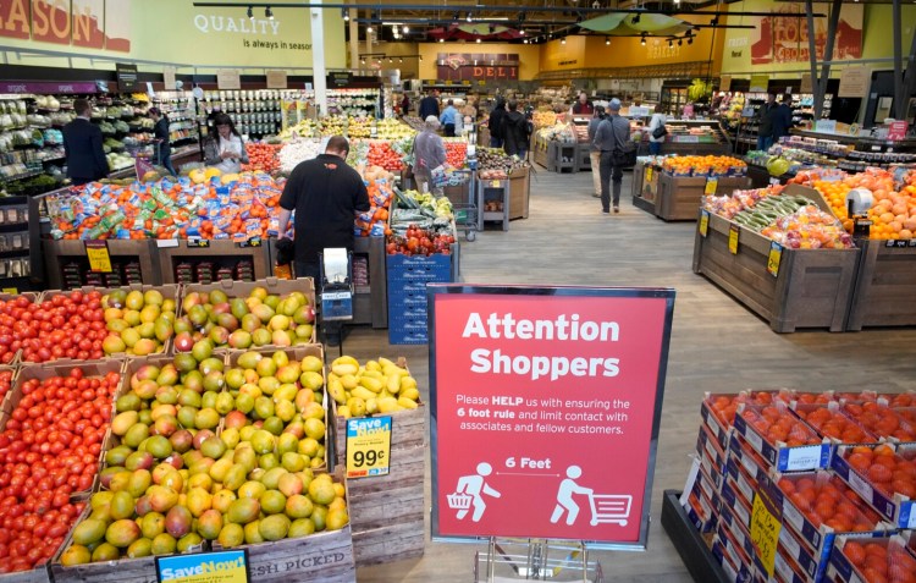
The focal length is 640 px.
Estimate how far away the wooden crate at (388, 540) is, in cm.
303.5
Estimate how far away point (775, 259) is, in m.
5.684
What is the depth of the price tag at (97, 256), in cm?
539.1
